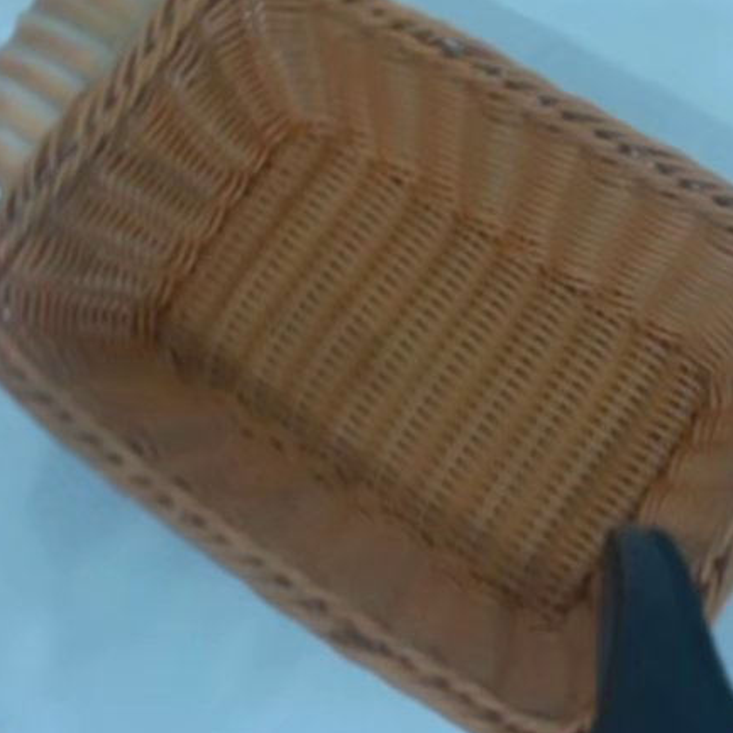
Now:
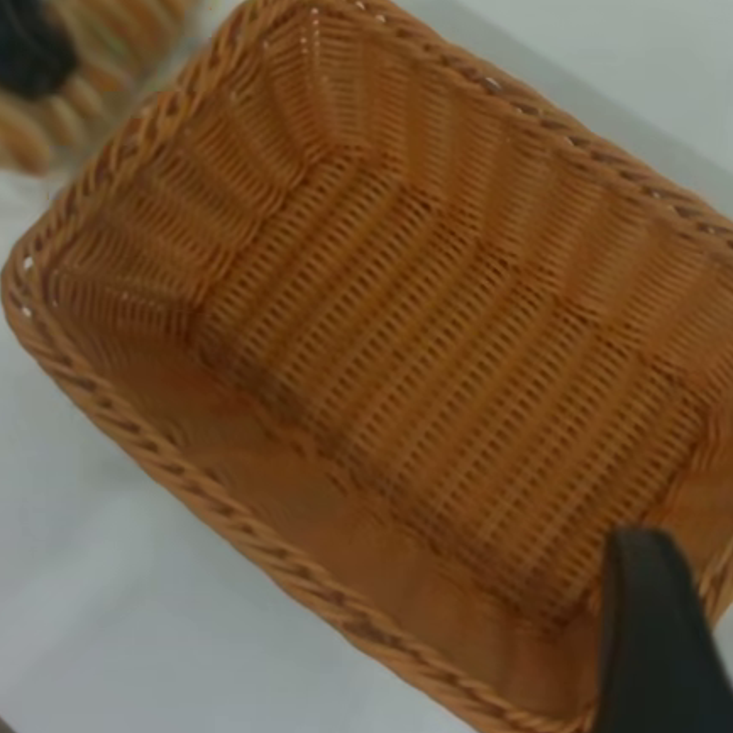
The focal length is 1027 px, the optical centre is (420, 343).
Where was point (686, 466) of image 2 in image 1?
[687, 437]
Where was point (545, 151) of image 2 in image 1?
[513, 114]
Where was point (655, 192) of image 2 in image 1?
[634, 149]
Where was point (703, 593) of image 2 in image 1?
[705, 579]
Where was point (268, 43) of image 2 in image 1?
[208, 20]
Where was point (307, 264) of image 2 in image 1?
[276, 252]
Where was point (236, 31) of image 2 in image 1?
[170, 11]
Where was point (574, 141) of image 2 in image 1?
[543, 101]
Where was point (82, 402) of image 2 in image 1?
[39, 417]
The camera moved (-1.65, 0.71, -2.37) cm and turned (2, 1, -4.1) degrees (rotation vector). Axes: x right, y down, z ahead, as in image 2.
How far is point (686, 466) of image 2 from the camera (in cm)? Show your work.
In image 1: (687, 437)
Lens distortion: small
Without the rotation = (687, 437) rotated by (-2, -1, 4.1) degrees = (660, 491)
Shift in x = 660 − 686 = -26 px
Pixels from centre = 660 − 420 = 240 px
Depth = (focal length × move right − pixels from centre × move ahead) ÷ shift = (1027 × (-1.65) − 240 × (-2.37)) ÷ (-26) = (-1694.55 − (-568.8)) ÷ (-26) = -1125.75 ÷ (-26) = 43.3 cm
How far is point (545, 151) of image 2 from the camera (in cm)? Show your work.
In image 1: (513, 114)
Lens distortion: small
Without the rotation = (513, 114) rotated by (-2, -1, 4.1) degrees = (509, 158)
Shift in x = 509 − 545 = -36 px
Pixels from centre = 509 − 420 = 89 px
Depth = (focal length × move right − pixels from centre × move ahead) ÷ shift = (1027 × (-1.65) − 89 × (-2.37)) ÷ (-36) = (-1694.55 − (-210.93)) ÷ (-36) = -1483.62 ÷ (-36) = 41.2 cm
